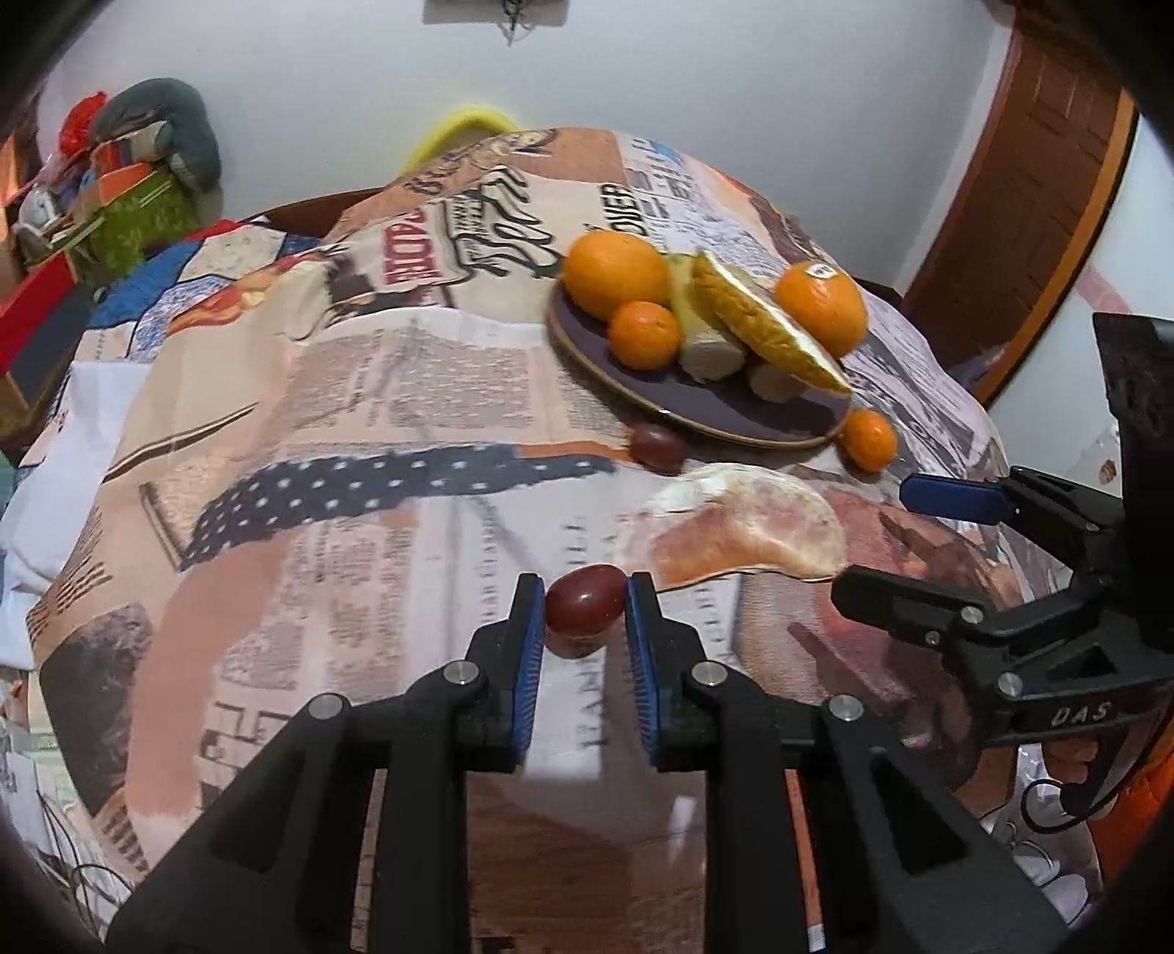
<question>Which side of the dark red grape at (585, 607) is the inner side, facing the loose mandarin at (868, 439), in the image, right or left?</question>
<answer>right</answer>
<question>If the loose mandarin at (868, 439) gets picked up only if it is not closer to the camera than the dark red grape at (585, 607), does the loose mandarin at (868, 439) get picked up?</question>
<answer>yes</answer>
<question>If you cut the picture in two and binned the half with the loose mandarin at (868, 439), which half, left or right, did you bin?</question>
<answer>right</answer>
<question>Suppose a cable pulls the loose mandarin at (868, 439) and the dark red grape at (585, 607) toward the lens at the same speed. Does the dark red grape at (585, 607) arrive first?</question>
<answer>yes</answer>
